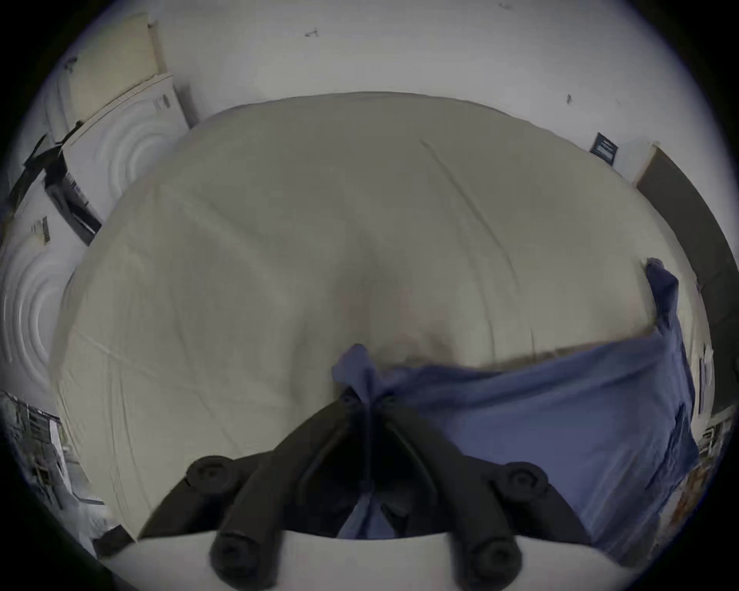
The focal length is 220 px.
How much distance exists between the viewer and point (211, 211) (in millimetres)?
201

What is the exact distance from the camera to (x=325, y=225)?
0.174 meters

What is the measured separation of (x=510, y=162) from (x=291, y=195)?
1.051ft

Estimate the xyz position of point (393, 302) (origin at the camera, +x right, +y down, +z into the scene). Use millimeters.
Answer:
(15, 4, 138)

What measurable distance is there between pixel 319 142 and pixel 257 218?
0.182m

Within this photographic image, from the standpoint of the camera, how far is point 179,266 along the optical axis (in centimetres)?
16.5

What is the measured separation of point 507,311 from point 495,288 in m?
0.019

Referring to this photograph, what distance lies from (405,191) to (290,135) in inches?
10.92

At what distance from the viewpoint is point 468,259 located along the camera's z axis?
6.04 inches

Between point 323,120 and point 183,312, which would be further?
point 323,120

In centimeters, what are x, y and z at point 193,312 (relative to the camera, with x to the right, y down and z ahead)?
(-14.5, 1.3, 14.1)

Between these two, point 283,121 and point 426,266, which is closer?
point 426,266

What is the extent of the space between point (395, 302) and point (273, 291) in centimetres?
8.5

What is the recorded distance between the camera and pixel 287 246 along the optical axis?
16.4 cm

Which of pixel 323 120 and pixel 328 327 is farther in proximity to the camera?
pixel 323 120

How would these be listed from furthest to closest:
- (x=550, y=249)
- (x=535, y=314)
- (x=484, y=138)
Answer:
1. (x=484, y=138)
2. (x=550, y=249)
3. (x=535, y=314)

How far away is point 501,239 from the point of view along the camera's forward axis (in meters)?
0.164

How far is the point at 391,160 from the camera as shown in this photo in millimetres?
230

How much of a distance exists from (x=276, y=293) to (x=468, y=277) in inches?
5.37

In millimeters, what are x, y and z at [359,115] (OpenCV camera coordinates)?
(-22, -364, 342)

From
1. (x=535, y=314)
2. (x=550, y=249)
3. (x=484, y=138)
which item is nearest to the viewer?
(x=535, y=314)

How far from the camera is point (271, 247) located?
165 mm

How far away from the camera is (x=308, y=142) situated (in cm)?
27.5
